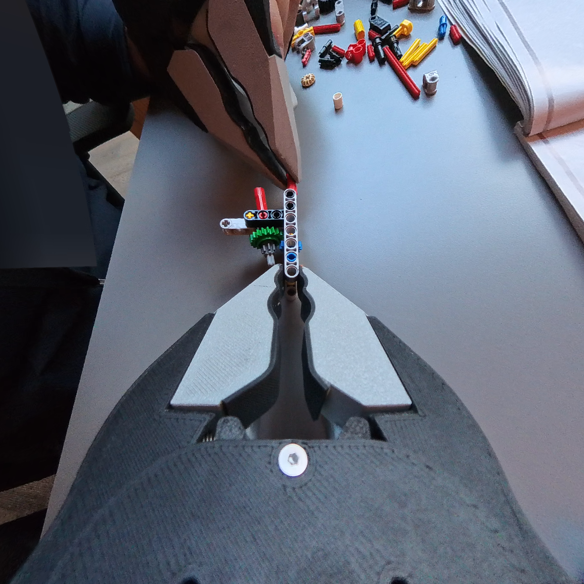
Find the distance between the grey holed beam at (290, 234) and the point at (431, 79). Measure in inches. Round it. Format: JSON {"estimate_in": 6}
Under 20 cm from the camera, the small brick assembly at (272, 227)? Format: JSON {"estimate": true}
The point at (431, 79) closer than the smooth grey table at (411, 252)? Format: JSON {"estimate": false}
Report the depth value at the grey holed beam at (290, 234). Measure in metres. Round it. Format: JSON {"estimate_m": 0.14}
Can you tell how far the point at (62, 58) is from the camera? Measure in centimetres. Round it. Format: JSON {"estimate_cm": 26}
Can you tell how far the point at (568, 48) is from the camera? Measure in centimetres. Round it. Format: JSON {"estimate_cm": 14}
